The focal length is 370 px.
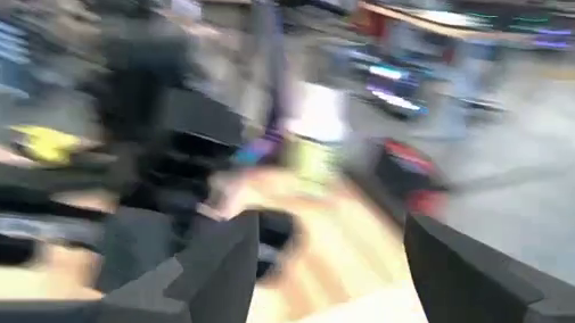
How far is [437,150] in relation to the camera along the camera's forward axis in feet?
10.018

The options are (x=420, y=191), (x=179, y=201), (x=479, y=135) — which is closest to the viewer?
(x=179, y=201)

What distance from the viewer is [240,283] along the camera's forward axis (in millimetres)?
83

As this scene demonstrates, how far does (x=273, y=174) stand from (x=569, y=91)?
175.81 inches

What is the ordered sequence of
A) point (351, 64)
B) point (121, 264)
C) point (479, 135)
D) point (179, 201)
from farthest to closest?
point (351, 64)
point (479, 135)
point (179, 201)
point (121, 264)

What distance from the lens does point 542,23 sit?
11.506ft

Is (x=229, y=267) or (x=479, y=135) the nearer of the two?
(x=229, y=267)

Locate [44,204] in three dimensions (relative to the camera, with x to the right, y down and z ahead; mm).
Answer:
(-132, 23, 205)

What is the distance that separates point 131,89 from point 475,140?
3556 mm

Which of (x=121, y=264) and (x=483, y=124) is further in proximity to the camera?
(x=483, y=124)

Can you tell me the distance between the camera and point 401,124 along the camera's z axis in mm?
3441

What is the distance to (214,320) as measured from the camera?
66 mm

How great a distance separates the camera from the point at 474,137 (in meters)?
3.377

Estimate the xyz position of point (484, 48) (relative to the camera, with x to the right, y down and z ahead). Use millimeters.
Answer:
(1728, -994, 3184)

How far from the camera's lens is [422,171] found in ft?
6.491

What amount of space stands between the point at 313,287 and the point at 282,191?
203 mm

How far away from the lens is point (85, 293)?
0.415 meters

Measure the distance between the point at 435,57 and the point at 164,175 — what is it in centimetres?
385.1

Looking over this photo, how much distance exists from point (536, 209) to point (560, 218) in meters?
0.145

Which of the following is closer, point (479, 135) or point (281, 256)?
point (281, 256)

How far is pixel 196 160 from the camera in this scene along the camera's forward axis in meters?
0.232

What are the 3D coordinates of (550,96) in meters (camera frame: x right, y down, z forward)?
(2.876, -0.716, 3.932)

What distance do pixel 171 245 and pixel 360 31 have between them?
4.313m
